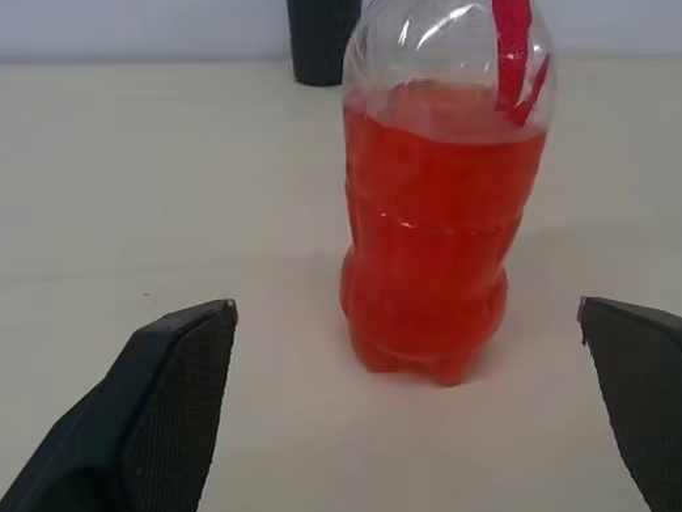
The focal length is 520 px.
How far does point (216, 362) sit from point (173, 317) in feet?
0.035

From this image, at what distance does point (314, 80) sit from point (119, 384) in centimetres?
45.2

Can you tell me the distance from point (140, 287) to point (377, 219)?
12.6cm

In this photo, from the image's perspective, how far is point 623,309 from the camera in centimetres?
8.5

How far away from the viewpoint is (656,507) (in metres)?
0.073

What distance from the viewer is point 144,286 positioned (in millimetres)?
233

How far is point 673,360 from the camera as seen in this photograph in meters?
0.070

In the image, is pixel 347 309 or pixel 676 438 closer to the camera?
pixel 676 438

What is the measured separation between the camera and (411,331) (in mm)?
175

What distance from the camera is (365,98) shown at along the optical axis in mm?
148

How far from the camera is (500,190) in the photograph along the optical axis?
0.479 feet

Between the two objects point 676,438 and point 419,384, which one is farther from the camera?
point 419,384

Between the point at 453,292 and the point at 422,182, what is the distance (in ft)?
0.139

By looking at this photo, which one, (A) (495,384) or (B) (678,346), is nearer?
(B) (678,346)

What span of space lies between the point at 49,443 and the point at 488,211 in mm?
122

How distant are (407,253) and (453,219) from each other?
0.75 inches

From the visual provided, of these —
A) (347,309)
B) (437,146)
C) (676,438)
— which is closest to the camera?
(676,438)

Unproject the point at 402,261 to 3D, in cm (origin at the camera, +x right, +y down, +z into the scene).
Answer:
(2.0, 0.2, 16.2)

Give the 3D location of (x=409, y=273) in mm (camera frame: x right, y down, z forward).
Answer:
(22, 6, 164)

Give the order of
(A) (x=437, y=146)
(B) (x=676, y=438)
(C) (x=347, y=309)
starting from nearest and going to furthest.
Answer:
(B) (x=676, y=438), (A) (x=437, y=146), (C) (x=347, y=309)

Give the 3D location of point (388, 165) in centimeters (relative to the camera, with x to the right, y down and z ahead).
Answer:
(1.4, -2.6, 14.7)

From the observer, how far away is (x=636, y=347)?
80mm

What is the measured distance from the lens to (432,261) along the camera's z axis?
159 millimetres
